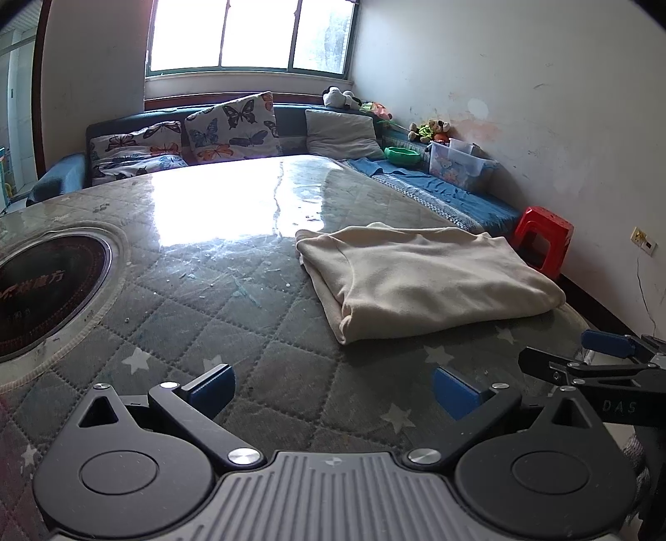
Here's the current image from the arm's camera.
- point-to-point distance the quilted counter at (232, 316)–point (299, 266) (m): 0.09
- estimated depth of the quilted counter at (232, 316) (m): 0.23
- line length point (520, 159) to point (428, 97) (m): 0.96
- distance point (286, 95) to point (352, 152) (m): 0.90
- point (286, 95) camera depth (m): 2.28
